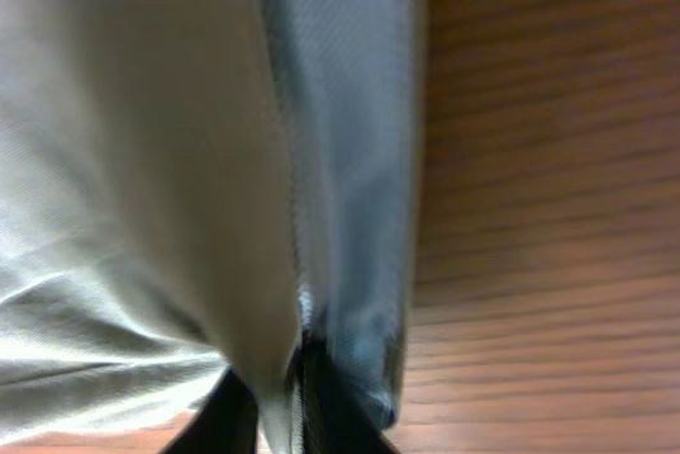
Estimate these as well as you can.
Q: Find the gripper-frame vertical offset from the pointing axis to the waistband at (350,190). In mm, please.
A: 45 up
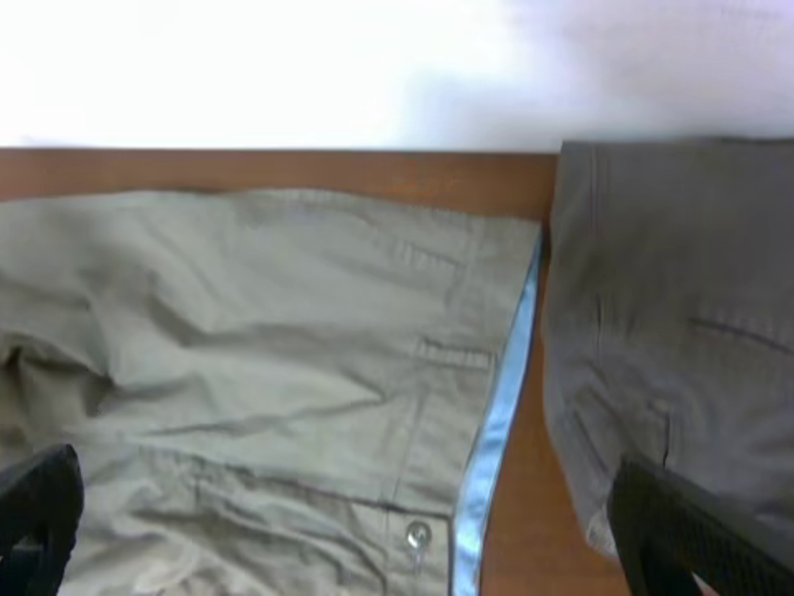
Q: Find the gripper-frame vertical offset from the pointing axis to the button at (416,533). In mm, please.
A: 206 down
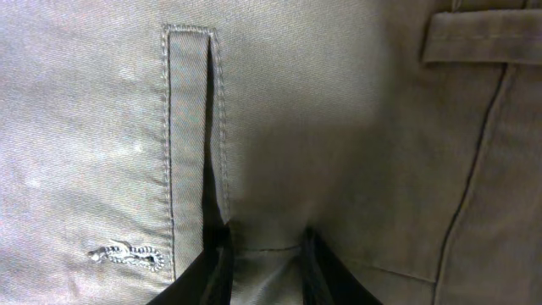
Q: Find the gripper-frame vertical offset from the pointing axis to the stitched pocket slit at (208,127). In mm, please.
A: 44 up
